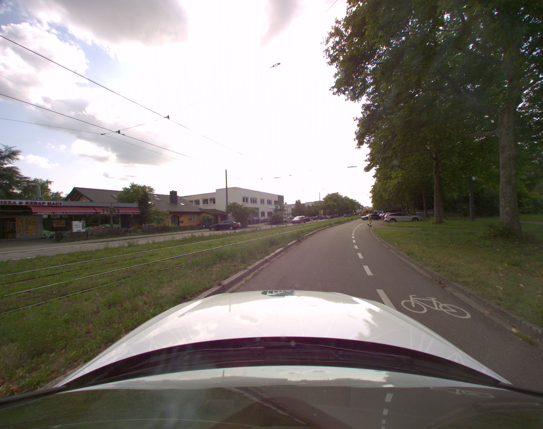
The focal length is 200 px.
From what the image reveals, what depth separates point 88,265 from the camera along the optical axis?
24.5 feet

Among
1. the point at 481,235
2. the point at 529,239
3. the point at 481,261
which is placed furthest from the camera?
the point at 481,235

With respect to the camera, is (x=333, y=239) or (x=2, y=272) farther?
(x=333, y=239)

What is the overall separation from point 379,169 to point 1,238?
1456 inches

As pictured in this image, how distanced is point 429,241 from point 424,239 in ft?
2.01

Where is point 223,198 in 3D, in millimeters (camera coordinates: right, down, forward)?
(-13230, -3639, 51928)

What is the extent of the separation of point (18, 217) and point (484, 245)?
36.7m

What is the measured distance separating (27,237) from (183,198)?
91.2 ft

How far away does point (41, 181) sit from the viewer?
45.5 m

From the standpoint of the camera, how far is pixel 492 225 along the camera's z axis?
27.8 feet

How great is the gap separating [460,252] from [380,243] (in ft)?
11.7

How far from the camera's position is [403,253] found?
718 cm

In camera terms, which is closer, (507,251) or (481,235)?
(507,251)

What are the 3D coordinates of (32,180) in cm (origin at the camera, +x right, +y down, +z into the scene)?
(-5260, -711, 4398)

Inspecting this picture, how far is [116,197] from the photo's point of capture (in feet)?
94.6

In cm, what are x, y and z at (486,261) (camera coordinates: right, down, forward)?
(565, 128, 542)

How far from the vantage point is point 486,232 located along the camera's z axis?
8671mm

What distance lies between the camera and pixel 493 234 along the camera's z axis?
827 centimetres

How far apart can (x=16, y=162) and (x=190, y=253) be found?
2181 inches

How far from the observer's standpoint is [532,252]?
6.22 metres

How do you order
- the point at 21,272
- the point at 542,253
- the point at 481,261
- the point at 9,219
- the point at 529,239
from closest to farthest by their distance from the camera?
the point at 481,261 < the point at 542,253 < the point at 21,272 < the point at 529,239 < the point at 9,219

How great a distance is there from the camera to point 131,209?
2740 cm

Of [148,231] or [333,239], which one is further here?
[148,231]
